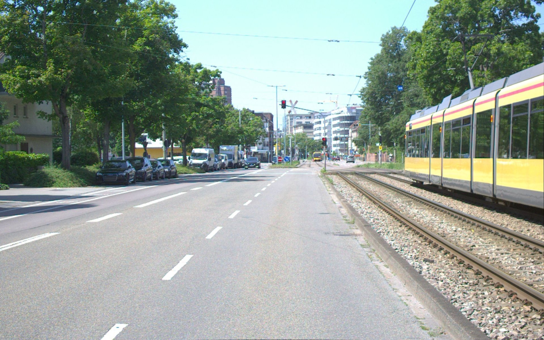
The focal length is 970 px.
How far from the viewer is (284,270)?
13157 mm

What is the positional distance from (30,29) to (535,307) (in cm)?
4633

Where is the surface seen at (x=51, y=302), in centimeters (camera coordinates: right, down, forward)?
(-226, 139, 1002)

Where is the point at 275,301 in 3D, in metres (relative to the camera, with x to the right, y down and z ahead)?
(0.06, 1.41, 10.26)

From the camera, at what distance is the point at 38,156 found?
60.2 metres

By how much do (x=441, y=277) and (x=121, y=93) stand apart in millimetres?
47914

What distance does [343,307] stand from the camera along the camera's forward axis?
983 centimetres

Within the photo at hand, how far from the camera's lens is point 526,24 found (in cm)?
7829

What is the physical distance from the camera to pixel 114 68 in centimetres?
5638

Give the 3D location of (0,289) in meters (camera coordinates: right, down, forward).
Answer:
(-3.03, 1.37, 10.92)

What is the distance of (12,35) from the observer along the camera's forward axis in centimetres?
5474

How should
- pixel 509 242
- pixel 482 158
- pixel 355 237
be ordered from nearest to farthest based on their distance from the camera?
pixel 509 242
pixel 355 237
pixel 482 158

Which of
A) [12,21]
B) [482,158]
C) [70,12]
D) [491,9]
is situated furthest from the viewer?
[491,9]

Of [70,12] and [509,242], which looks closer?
[509,242]

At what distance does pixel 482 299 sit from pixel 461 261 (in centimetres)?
373

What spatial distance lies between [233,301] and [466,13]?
66.7m

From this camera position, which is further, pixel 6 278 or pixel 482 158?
pixel 482 158

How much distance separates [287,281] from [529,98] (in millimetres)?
11603

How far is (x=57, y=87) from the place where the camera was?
174 ft

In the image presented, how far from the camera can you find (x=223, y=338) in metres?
8.13

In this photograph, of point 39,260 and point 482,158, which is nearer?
point 39,260

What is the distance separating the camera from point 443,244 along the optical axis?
655 inches

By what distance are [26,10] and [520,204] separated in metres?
39.7
